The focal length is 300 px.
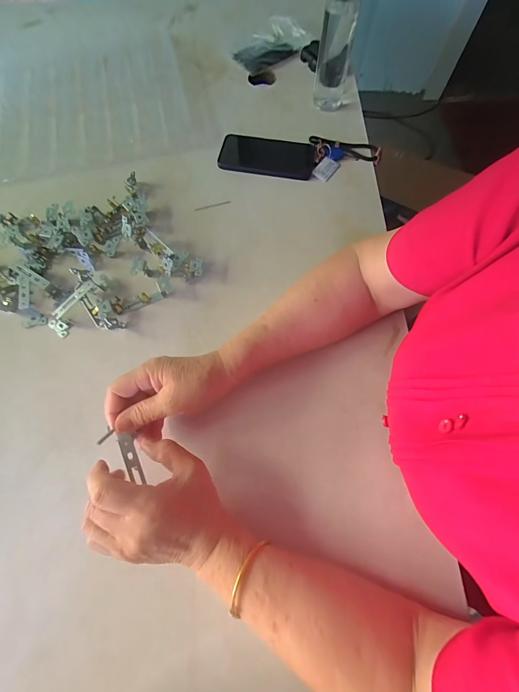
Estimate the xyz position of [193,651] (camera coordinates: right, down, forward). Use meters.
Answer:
(-0.068, 0.311, 0.308)

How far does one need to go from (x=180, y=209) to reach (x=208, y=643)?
1.881 ft

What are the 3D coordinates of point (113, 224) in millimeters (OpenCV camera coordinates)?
(-237, -197, 479)

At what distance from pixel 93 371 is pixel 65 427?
0.077m

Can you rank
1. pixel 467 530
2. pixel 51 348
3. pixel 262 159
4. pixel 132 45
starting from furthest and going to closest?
pixel 132 45
pixel 262 159
pixel 51 348
pixel 467 530

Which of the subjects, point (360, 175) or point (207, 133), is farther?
point (207, 133)

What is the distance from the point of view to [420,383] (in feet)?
0.865

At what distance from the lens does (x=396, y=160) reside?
99.1cm

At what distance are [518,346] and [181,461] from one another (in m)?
0.301

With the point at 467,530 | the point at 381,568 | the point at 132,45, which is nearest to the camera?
the point at 467,530

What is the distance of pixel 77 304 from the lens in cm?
42.6

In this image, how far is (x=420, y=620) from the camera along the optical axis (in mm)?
273

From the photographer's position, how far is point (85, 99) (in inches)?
22.30

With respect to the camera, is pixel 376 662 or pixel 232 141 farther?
pixel 232 141

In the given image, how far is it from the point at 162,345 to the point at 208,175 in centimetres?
32.4

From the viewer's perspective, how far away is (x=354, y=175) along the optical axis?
0.515 metres

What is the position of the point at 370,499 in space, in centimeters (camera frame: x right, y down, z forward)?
(13.0, 17.9, 34.8)

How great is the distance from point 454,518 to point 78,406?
425 mm

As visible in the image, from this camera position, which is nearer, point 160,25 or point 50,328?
point 50,328

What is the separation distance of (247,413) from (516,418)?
25.9 centimetres

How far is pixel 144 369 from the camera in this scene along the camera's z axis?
32.2 cm

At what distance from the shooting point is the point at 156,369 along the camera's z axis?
1.053 ft

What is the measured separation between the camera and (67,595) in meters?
0.322
